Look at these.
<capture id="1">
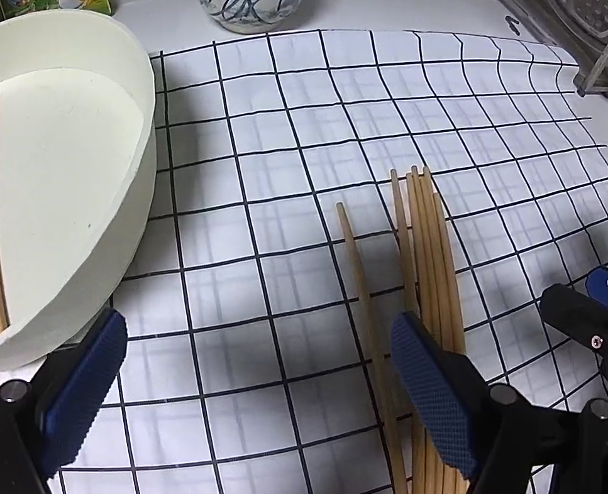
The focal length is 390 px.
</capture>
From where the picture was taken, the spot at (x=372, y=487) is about 0.188 metres away.
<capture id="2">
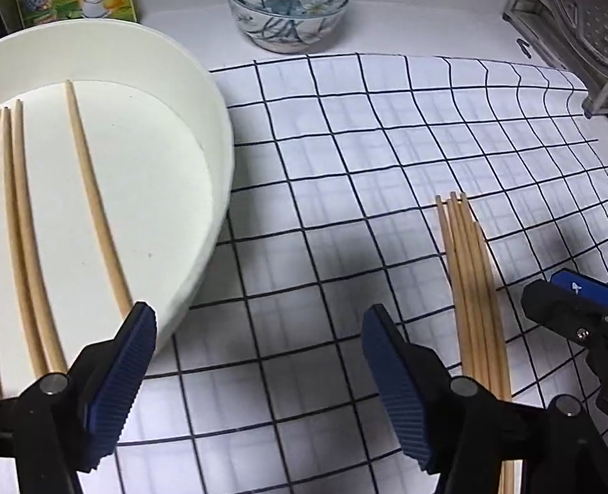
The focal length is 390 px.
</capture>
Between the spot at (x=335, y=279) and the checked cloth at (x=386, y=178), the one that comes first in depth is the spot at (x=335, y=279).
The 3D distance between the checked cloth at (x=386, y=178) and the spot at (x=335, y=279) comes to 0.095 metres.
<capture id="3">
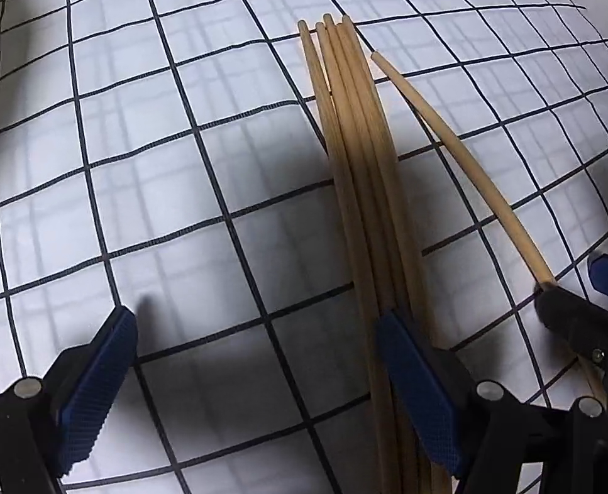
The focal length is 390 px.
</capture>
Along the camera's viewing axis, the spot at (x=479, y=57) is 0.182 metres out.
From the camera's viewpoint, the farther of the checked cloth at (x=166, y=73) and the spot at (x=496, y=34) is the spot at (x=496, y=34).
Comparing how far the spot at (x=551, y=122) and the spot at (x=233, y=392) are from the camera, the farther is the spot at (x=551, y=122).
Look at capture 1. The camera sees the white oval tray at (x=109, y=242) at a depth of 0.159 metres.
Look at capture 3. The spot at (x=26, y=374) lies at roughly 0.110 metres from the camera.
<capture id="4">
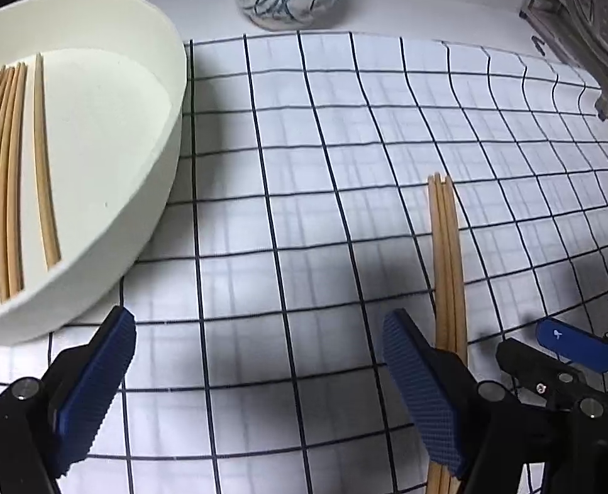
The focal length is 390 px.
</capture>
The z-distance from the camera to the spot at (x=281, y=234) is 0.240 metres.
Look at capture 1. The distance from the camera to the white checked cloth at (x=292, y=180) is 0.265 metres.
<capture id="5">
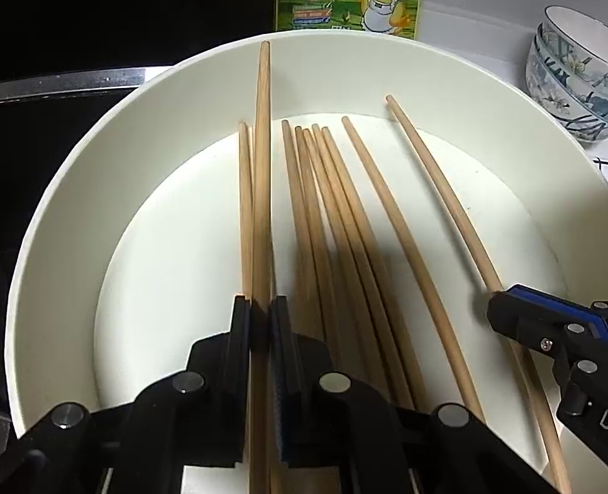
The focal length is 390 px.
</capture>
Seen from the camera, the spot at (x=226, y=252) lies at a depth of 0.186 metres.
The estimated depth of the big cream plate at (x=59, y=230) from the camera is 0.133 metres.
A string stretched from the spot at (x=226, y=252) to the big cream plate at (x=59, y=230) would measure 0.081 metres.
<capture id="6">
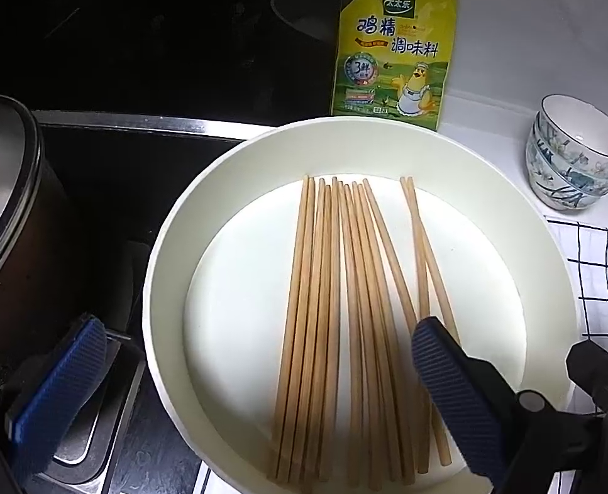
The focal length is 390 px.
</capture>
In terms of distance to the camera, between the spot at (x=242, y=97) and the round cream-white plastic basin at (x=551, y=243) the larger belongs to the spot at (x=242, y=97).
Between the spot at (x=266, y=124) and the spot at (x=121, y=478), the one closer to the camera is the spot at (x=121, y=478).
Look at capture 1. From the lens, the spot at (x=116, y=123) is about 0.242 metres away.
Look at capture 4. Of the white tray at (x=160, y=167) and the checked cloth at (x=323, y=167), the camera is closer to the white tray.
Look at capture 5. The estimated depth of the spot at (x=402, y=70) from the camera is 0.205 metres.
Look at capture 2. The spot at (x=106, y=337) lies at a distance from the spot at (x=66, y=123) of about 0.171 metres.
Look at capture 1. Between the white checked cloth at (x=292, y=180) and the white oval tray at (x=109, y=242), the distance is 0.140 metres.
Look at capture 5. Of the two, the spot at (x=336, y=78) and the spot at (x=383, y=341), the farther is the spot at (x=336, y=78).
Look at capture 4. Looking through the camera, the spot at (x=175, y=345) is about 0.203 metres away.
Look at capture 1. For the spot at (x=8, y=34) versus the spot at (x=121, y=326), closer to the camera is the spot at (x=121, y=326).
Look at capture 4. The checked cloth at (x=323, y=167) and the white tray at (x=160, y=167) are 0.129 metres apart.
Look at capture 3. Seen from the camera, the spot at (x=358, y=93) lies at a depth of 0.157 metres.
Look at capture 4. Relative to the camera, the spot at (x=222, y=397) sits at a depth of 0.194 metres.
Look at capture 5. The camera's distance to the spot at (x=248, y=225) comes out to 0.187 metres.
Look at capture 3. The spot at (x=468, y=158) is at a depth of 0.159 metres.
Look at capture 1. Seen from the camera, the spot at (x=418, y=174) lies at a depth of 0.277 metres.
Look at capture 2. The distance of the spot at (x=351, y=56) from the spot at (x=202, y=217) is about 0.206 metres.
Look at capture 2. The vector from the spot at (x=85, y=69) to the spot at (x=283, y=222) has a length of 0.206 metres.
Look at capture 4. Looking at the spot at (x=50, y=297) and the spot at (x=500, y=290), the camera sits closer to the spot at (x=50, y=297).
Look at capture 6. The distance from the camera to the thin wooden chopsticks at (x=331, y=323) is 0.262 metres.
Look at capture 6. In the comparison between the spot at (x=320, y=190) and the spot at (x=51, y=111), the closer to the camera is the spot at (x=320, y=190).
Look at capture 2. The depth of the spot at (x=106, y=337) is 0.188 metres.
